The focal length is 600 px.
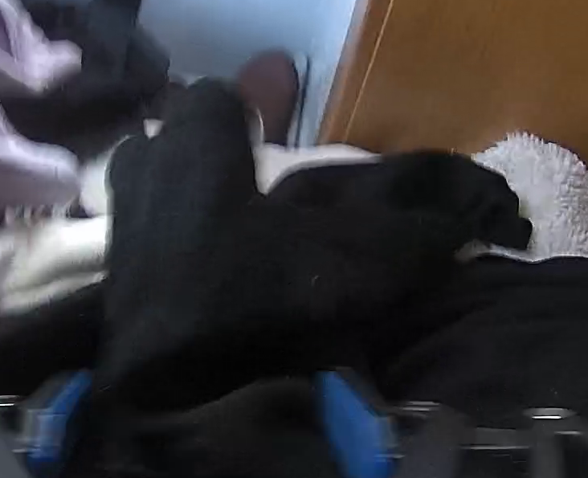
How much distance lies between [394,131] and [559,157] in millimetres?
116

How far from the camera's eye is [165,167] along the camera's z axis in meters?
0.15

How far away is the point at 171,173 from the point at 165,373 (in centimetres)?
5.4

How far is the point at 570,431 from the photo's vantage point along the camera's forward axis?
0.303 ft

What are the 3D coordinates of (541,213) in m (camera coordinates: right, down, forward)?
(0.155, -0.015, 0.350)

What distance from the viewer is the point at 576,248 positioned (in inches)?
13.09

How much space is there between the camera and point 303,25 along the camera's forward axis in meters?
0.94

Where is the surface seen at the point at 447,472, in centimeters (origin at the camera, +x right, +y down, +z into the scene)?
(2.3, 3.3, 7.9)

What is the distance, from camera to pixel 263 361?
0.14 metres

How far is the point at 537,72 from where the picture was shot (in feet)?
1.11

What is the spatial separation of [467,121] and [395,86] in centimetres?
5.6

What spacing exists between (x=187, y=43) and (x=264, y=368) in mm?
945

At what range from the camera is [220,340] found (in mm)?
129

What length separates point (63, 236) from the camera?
0.488 ft

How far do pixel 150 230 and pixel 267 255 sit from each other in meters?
0.03

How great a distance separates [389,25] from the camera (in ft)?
1.07

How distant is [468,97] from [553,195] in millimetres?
82

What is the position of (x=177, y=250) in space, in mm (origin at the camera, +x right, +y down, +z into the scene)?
(-27, 3, 137)
